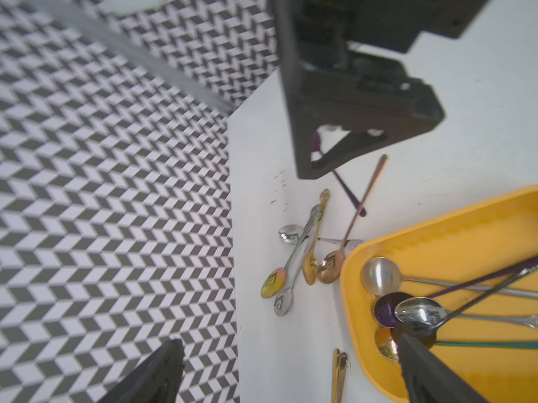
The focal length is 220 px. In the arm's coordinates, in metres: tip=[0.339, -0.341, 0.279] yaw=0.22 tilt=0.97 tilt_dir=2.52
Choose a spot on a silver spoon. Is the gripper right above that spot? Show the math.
Silver spoon: at (419, 308)
Spot straight below the gripper: (425, 288)
Offset right in the picture: about -0.003 m
Offset up in the picture: about -0.020 m
Picture right, in the arm's axes = (cos(yaw), sin(yaw)) = (cos(0.22), sin(0.22)) = (0.976, 0.218)
Picture up, in the arm's axes = (-sin(yaw), cos(yaw)) = (-0.218, 0.976)
Move = offset right * picture right + offset up * picture up = -0.003 * (0.976, 0.218) + (-0.020) * (-0.218, 0.976) = (0.001, -0.020) m
Goal = tip + move = (0.339, -0.341) + (0.001, -0.020) = (0.340, -0.361) m
Distance to move = sqrt(0.001^2 + (-0.020)^2) = 0.02002 m
Lined up (within 0.02 m)? 0.02002 >= 0.02, so no
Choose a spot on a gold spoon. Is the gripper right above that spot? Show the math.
Gold spoon: at (329, 267)
Spot straight below the gripper: (425, 288)
Offset right in the picture: about -0.130 m
Offset up in the picture: about 0.021 m
Picture right, in the arm's axes = (cos(yaw), sin(yaw)) = (cos(0.22), sin(0.22)) = (0.976, 0.218)
Picture up, in the arm's axes = (-sin(yaw), cos(yaw)) = (-0.218, 0.976)
Move = offset right * picture right + offset up * picture up = -0.130 * (0.976, 0.218) + 0.021 * (-0.218, 0.976) = (-0.131, -0.008) m
Goal = tip + move = (0.339, -0.341) + (-0.131, -0.008) = (0.208, -0.349) m
Distance to move = sqrt((-0.131)^2 + (-0.008)^2) = 0.131 m
Lined up (within 0.02 m)? 0.131 >= 0.02, so no
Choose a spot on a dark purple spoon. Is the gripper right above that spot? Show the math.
Dark purple spoon: at (351, 195)
Spot straight below the gripper: (425, 288)
Offset right in the picture: about -0.086 m
Offset up in the picture: about 0.129 m
Picture right, in the arm's axes = (cos(yaw), sin(yaw)) = (cos(0.22), sin(0.22)) = (0.976, 0.218)
Picture up, in the arm's axes = (-sin(yaw), cos(yaw)) = (-0.218, 0.976)
Move = offset right * picture right + offset up * picture up = -0.086 * (0.976, 0.218) + 0.129 * (-0.218, 0.976) = (-0.112, 0.107) m
Goal = tip + move = (0.339, -0.341) + (-0.112, 0.107) = (0.227, -0.234) m
Distance to move = sqrt((-0.112)^2 + 0.107^2) = 0.155 m
Lined up (within 0.02 m)? 0.155 >= 0.02, so no
